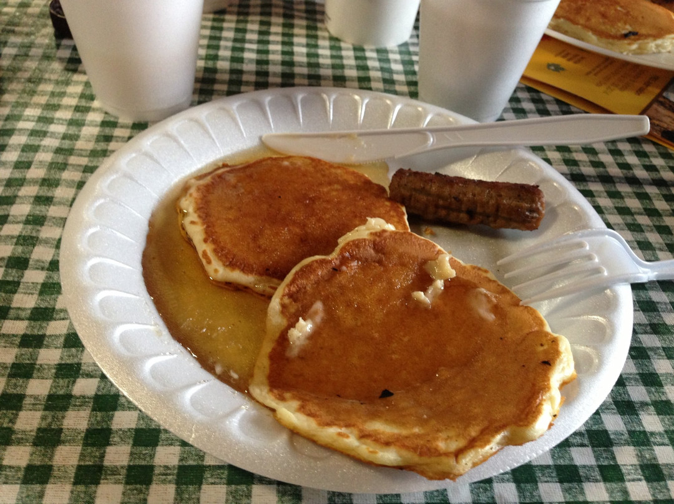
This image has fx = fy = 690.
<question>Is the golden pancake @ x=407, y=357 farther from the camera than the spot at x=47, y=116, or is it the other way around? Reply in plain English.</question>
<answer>The spot at x=47, y=116 is further away.</answer>
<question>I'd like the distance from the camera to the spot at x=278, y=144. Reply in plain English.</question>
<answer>Its depth is about 34.7cm.</answer>
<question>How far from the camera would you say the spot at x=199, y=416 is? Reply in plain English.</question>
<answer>23.7cm, roughly.</answer>
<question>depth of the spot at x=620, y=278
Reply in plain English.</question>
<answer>29.1cm, roughly.</answer>
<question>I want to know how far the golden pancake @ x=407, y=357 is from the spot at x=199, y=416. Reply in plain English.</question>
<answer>Approximately 7.9cm.</answer>
